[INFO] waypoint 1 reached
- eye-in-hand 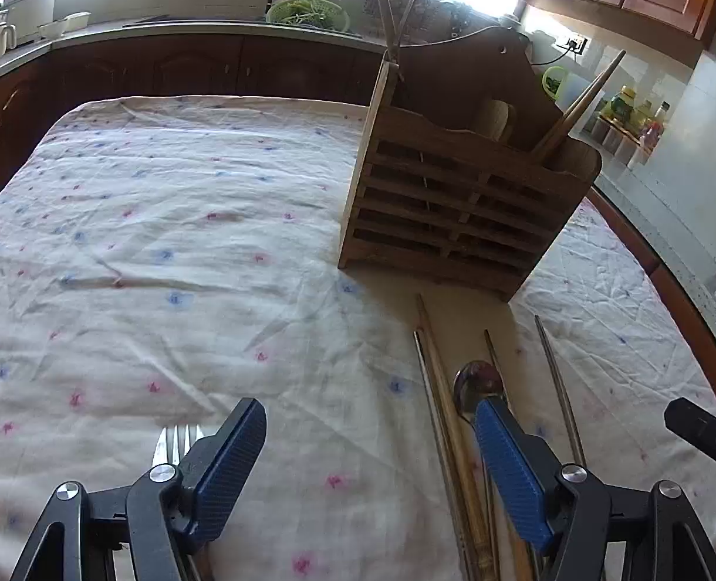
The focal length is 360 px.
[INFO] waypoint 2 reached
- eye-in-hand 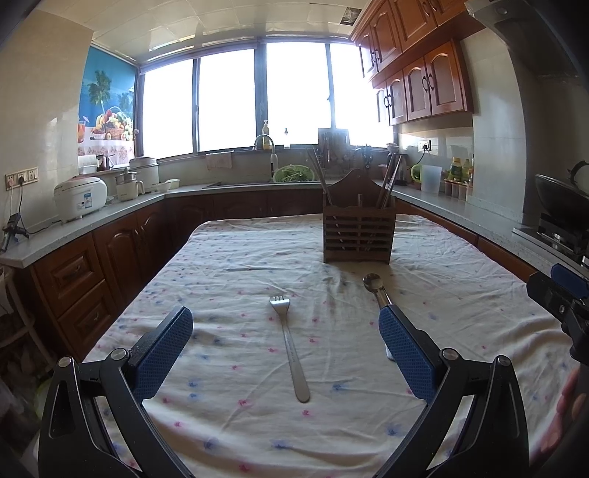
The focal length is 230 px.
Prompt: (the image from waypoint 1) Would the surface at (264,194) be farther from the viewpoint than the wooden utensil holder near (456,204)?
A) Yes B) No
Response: A) Yes

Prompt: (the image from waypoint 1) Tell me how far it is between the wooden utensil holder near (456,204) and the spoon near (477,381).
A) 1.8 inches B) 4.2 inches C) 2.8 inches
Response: B) 4.2 inches

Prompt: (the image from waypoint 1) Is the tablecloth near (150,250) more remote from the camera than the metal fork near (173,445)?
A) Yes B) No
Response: A) Yes

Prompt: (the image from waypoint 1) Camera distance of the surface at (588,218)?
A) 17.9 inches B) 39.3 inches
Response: A) 17.9 inches

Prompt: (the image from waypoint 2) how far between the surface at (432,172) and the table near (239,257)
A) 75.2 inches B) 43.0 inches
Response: B) 43.0 inches

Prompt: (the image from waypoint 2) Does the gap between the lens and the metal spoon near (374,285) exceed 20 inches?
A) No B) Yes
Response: A) No

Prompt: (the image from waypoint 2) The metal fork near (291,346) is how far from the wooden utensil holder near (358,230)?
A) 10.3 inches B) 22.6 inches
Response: A) 10.3 inches

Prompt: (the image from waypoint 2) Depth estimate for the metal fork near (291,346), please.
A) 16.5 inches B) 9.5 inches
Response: B) 9.5 inches

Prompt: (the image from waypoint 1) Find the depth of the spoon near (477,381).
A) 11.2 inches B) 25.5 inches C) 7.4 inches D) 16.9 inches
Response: C) 7.4 inches

